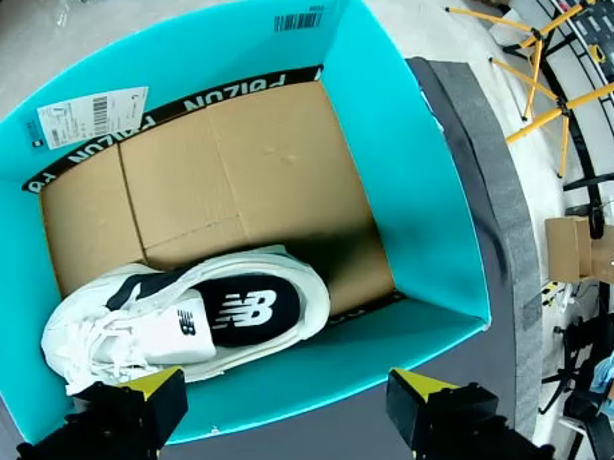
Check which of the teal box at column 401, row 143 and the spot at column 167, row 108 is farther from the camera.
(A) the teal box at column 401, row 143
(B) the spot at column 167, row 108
(B) the spot at column 167, row 108
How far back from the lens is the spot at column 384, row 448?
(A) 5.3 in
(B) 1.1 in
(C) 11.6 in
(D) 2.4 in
(C) 11.6 in
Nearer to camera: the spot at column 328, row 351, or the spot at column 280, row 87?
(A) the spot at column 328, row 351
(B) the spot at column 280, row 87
(A) the spot at column 328, row 351
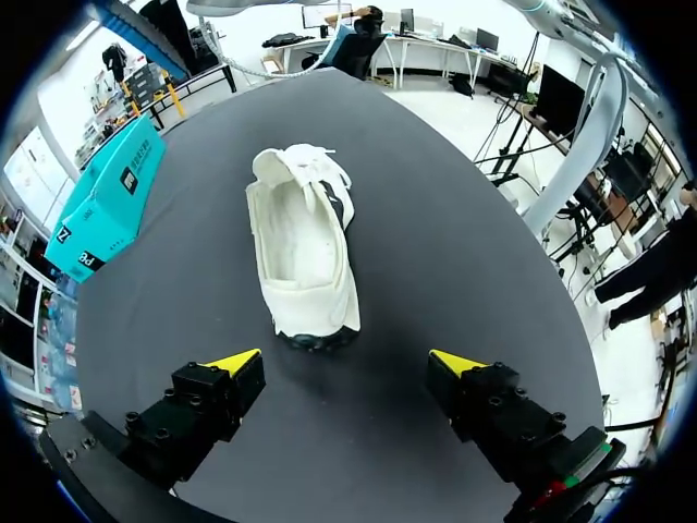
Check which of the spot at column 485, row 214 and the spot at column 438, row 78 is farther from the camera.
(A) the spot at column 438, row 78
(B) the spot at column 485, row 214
(A) the spot at column 438, row 78
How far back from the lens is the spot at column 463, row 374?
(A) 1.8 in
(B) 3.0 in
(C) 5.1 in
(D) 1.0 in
(B) 3.0 in
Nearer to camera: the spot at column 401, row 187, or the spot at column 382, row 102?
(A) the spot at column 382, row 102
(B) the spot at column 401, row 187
(B) the spot at column 401, row 187
